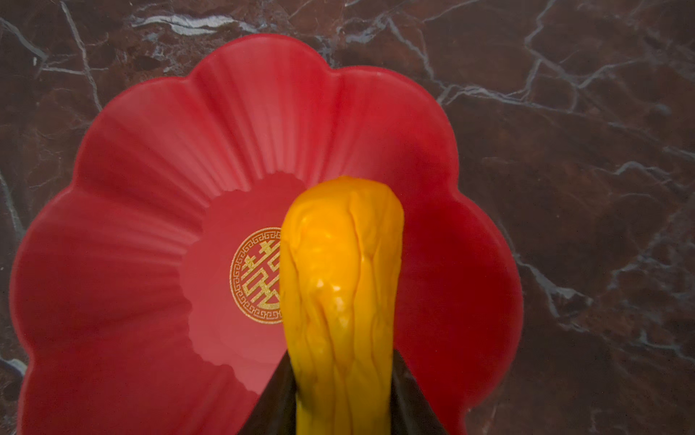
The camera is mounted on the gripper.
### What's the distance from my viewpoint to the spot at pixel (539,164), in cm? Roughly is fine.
16 cm.

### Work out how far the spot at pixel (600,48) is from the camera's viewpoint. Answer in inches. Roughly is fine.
7 in.

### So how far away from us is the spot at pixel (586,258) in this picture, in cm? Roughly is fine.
15 cm.

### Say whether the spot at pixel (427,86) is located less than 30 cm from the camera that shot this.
Yes.

